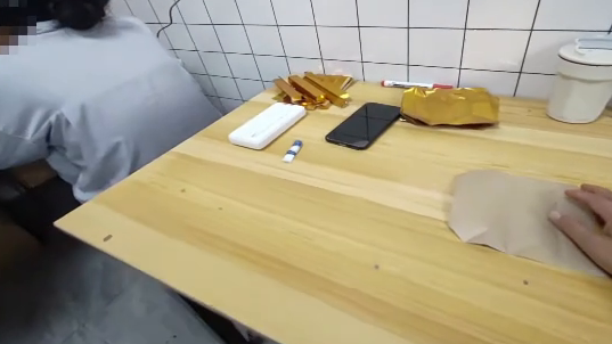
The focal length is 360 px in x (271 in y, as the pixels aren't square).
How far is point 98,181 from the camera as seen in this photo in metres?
0.79

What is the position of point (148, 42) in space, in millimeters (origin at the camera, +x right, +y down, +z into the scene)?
(-328, -355, 704)

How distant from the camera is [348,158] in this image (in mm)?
552

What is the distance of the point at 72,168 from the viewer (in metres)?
0.88

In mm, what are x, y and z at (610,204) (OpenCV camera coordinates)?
(309, 42, 372)

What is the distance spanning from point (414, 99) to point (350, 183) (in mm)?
268

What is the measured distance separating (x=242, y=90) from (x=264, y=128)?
46.8 cm

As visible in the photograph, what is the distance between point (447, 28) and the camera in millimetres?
574

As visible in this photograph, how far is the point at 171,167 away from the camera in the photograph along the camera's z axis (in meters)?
0.60

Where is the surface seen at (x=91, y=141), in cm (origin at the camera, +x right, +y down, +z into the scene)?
(-39.9, -7.8, 68.0)

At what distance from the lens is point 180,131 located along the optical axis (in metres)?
0.80

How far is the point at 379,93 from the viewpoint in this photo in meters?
0.69

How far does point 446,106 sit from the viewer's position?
594 mm

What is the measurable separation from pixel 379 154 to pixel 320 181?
10.7 cm

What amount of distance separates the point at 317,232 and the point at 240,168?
0.20 meters

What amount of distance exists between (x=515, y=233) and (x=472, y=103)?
302 mm

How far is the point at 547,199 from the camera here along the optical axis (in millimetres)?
441
